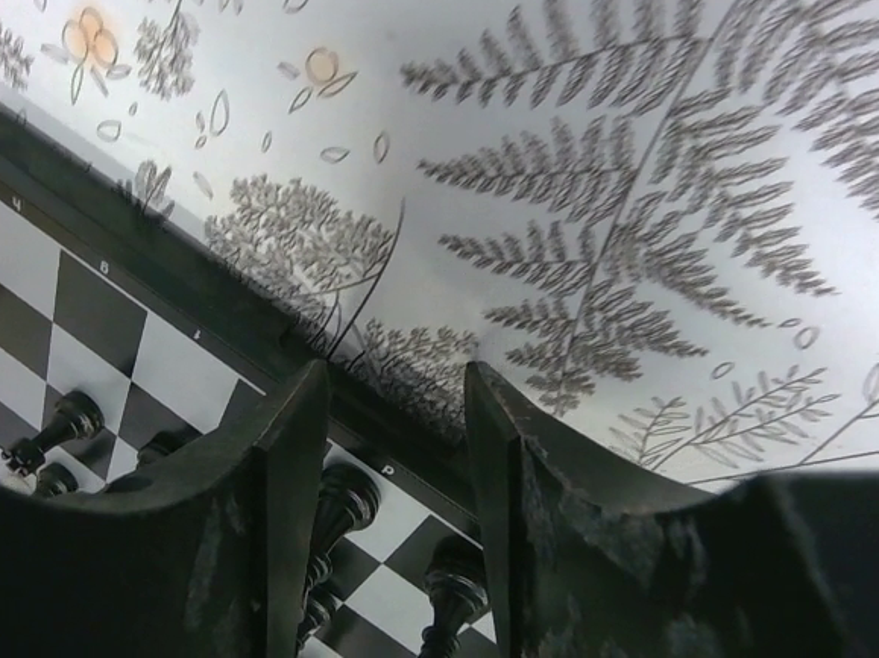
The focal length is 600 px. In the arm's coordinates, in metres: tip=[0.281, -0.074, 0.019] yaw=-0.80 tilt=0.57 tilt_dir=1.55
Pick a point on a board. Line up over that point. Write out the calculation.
Board: pixel (56, 317)
Going straight down, the gripper lands at: (408, 357)
Offset right in the picture ≈ -0.112 m
Offset up in the picture ≈ -0.003 m
Picture right, in the arm's axes = (cos(yaw), sin(yaw)) = (cos(-0.80), sin(-0.80)) = (0.697, -0.717)
Picture up, in the arm's axes = (-sin(yaw), cos(yaw)) = (0.717, 0.697)
Move = offset right × picture right + offset up × picture up = -0.112 × (0.697, -0.717) + (-0.003) × (0.717, 0.697) = (-0.080, 0.078) m
New position = tip + move = (0.281, -0.074) + (-0.080, 0.078) = (0.201, 0.004) m
Distance to move = √((-0.080)² + 0.078²) = 0.112 m
Lined up before the move (within 0.02 m)? 0.112 ≥ 0.02, so no
